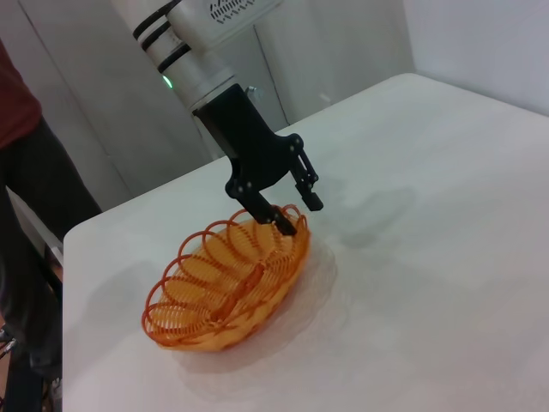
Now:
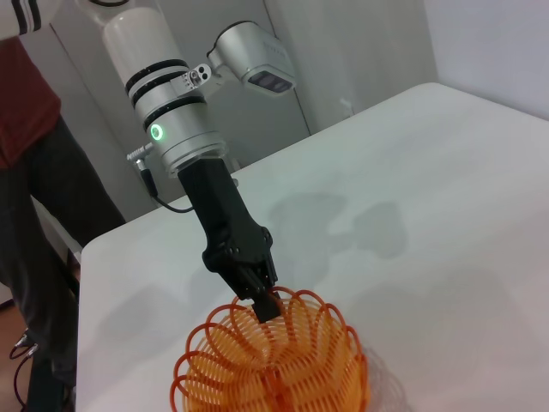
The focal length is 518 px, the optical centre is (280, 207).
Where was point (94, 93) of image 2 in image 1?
[72, 86]
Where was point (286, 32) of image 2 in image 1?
[266, 27]
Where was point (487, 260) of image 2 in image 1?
[461, 233]
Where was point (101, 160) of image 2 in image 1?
[79, 154]
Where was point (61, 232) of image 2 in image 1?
[38, 227]
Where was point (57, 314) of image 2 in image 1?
[36, 307]
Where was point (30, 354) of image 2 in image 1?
[8, 349]
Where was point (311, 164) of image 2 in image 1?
hidden
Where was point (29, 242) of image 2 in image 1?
[7, 234]
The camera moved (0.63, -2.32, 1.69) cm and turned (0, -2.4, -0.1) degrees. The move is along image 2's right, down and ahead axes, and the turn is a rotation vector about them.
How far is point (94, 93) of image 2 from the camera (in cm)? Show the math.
Same point in image 1: (72, 86)
Lens distortion: small
With the camera's turn undone = (72, 86) rotated by (0, 2.4, 0.1) degrees = (97, 88)
Shift in y = 88 - 93 = -5 px, too small to triangulate
Depth by eye ≈ 194.5 cm
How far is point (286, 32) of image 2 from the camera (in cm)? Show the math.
Same point in image 1: (266, 27)
Lens distortion: small
With the camera's turn undone = (266, 27) rotated by (0, 2.4, 0.1) degrees = (288, 27)
Shift in y = 27 - 32 = -5 px, too small to triangulate
Depth by eye ≈ 201.2 cm
